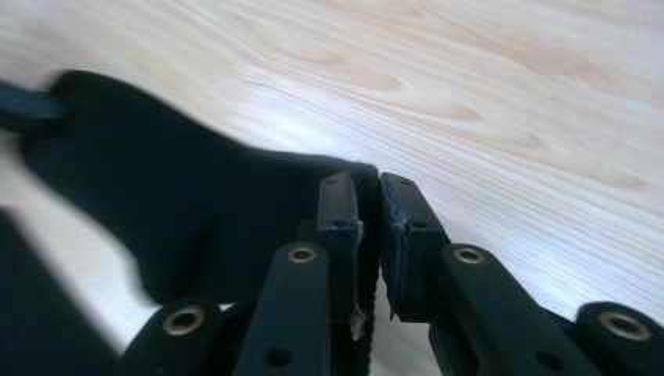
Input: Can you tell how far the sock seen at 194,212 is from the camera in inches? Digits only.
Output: 7.3
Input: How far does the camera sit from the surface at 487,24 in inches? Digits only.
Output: 8.9
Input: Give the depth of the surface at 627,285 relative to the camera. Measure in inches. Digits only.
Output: 5.8
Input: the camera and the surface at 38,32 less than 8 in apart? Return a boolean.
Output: False
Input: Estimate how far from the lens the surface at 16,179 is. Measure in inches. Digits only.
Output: 8.2
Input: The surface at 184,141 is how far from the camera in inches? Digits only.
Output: 8.1
